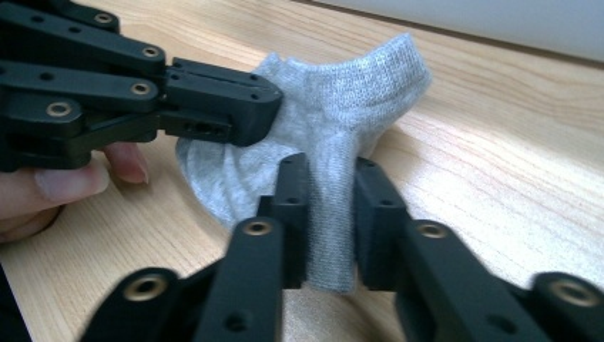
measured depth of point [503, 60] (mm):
129
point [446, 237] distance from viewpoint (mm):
65
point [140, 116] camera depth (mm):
96
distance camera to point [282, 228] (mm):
68
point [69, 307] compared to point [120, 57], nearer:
point [120, 57]
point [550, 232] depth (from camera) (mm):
93
